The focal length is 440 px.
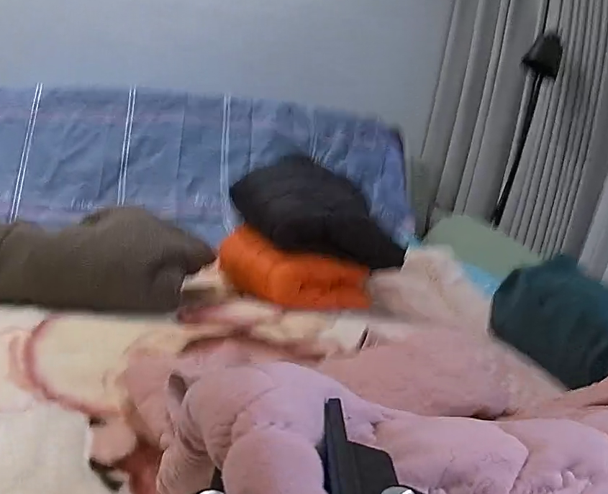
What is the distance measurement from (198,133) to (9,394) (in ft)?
3.530

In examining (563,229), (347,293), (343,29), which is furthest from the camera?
(343,29)

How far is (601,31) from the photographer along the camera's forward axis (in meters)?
1.114

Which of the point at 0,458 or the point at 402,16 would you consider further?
the point at 402,16

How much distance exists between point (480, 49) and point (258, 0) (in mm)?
916

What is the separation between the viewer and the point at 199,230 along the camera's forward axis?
4.113 ft

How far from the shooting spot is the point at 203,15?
139.2 cm

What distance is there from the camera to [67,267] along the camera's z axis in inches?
23.62

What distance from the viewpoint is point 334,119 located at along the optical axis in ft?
5.079

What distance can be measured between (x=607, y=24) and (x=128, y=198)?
164.1 cm

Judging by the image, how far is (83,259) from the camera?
0.604 meters

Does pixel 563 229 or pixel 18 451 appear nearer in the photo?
pixel 18 451

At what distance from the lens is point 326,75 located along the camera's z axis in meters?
1.644

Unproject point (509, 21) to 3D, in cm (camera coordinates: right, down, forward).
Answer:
(80.6, -93.1, 147.2)

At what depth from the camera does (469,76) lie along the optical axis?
1684 mm

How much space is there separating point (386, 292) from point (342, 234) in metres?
0.296

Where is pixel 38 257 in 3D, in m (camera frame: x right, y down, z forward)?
(-0.415, 0.006, 0.604)

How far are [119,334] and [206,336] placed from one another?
12.3cm

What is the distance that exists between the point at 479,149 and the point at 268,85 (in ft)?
2.791

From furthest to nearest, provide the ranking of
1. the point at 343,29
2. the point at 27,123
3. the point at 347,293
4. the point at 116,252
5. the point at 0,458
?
1. the point at 343,29
2. the point at 27,123
3. the point at 347,293
4. the point at 116,252
5. the point at 0,458

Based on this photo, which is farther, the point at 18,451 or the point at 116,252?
the point at 116,252

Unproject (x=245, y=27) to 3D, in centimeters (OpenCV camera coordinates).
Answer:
(-21.1, -80.6, 146.5)

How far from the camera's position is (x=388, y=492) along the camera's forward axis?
0.251 ft
